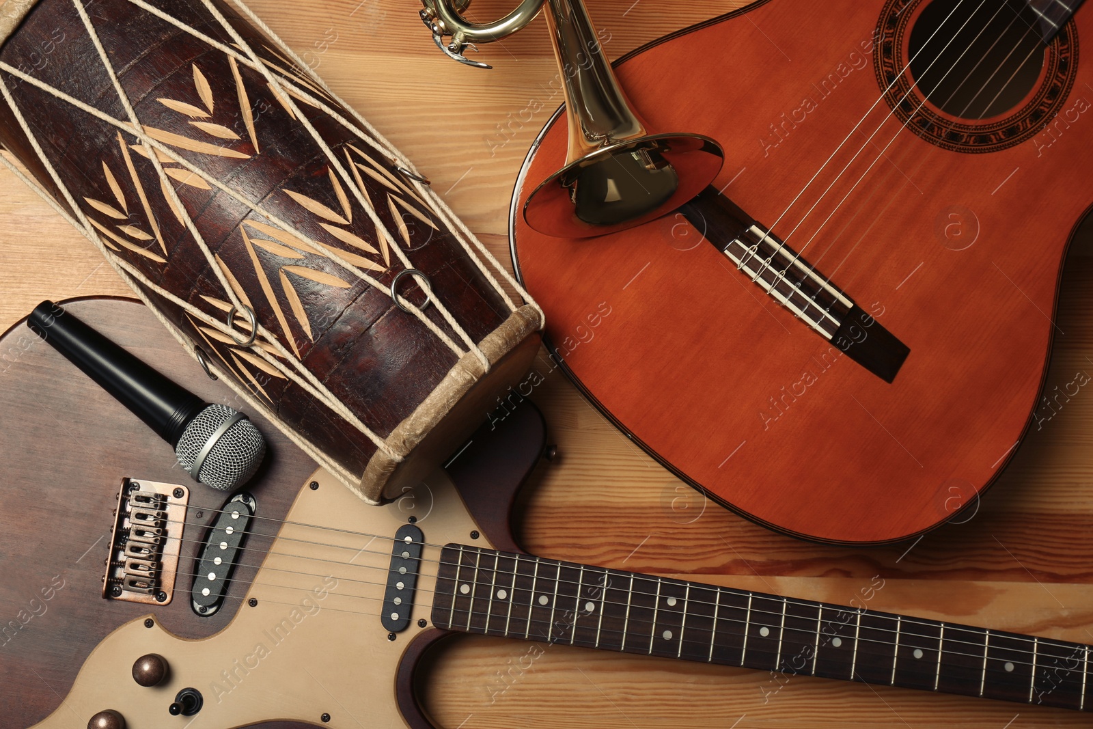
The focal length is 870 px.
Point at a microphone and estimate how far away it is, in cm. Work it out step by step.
Pixel: (160, 402)
Opposite edges: (35, 311), (254, 472)
Span in pixels = sqrt((254 - 35)^2 + (472 - 311)^2) = 272 px
Actual span: about 16.8 cm
Depth = focal length * actual span / span in pixels = 870 * 16.8 / 272 = 53.7 cm
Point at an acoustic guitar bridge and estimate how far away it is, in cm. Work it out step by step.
Pixel: (796, 283)
Opposite edges: (693, 200), (899, 368)
Span in pixels = sqrt((899 - 693)^2 + (368 - 200)^2) = 266 px
Actual span: about 16.0 cm
Depth = focal length * actual span / span in pixels = 870 * 16.0 / 266 = 52.3 cm
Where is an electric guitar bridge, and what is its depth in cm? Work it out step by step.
Pixel: (145, 542)
Opposite edges: (134, 601), (158, 483)
Span in pixels = sqrt((158 - 134)^2 + (601 - 483)^2) = 120 px
Actual span: about 7.5 cm
Depth = focal length * actual span / span in pixels = 870 * 7.5 / 120 = 54.4 cm
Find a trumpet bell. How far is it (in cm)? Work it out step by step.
Pixel: (622, 186)
Opposite edges: (524, 218), (721, 151)
Span in pixels = sqrt((721 - 524)^2 + (218 - 151)^2) = 208 px
Actual span: about 12.5 cm
Depth = focal length * actual span / span in pixels = 870 * 12.5 / 208 = 52.3 cm
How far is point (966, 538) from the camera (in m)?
0.578
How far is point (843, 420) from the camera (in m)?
0.518
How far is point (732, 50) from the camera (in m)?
0.544
